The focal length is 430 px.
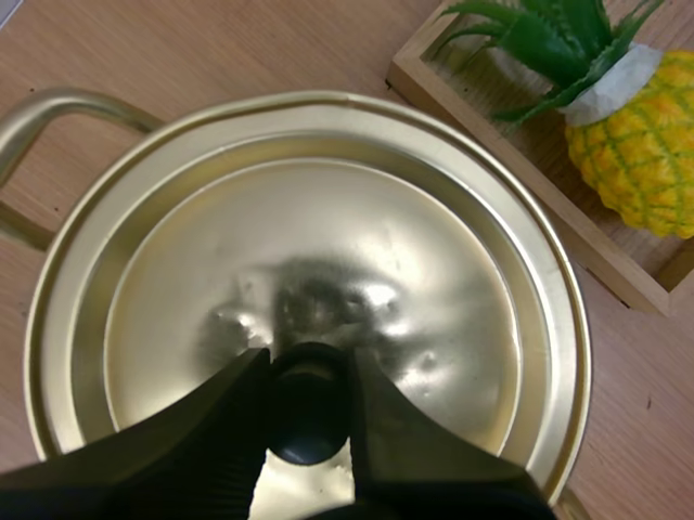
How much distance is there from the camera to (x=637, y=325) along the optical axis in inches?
8.02

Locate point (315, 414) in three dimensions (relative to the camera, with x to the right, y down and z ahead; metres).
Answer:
(-0.010, 0.042, 0.110)

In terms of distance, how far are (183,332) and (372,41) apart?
0.150 metres

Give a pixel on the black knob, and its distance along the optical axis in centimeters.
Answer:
[309, 416], 11.0 centimeters

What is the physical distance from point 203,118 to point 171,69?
97 mm

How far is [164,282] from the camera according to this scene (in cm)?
13.3

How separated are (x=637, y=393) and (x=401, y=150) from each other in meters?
0.180

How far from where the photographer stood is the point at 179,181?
0.124m

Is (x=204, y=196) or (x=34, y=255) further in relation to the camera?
(x=34, y=255)

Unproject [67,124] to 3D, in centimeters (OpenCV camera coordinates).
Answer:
(-13.2, -6.0, 19.4)

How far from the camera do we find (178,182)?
4.87 inches

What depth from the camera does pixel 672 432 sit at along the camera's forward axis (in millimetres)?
208

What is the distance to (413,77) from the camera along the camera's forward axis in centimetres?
17.1

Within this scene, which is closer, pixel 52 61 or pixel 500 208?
pixel 500 208

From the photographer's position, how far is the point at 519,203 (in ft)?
0.410

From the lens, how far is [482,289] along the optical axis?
0.435ft

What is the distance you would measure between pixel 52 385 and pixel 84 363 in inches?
0.40

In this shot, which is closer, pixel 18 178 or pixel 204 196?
pixel 204 196
